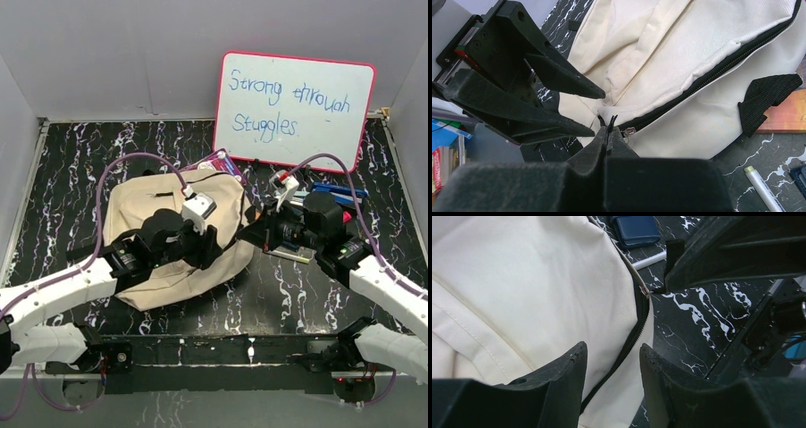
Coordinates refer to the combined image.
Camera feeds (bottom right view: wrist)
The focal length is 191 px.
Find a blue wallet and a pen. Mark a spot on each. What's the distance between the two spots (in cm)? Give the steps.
Blue wallet: at (632, 229), depth ≈ 31.1 cm
Pen: at (650, 259), depth ≈ 32.7 cm
Gap across the image ≈ 5.4 cm
Depth gap = 32.7 - 31.1 = 1.6 cm
Straight-line distance = sqrt(gap across the image^2 + depth gap^2) = sqrt(5.4^2 + 1.6^2) = 5.6 cm
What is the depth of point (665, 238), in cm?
35.0
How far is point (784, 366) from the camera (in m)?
0.363
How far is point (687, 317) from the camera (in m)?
0.332
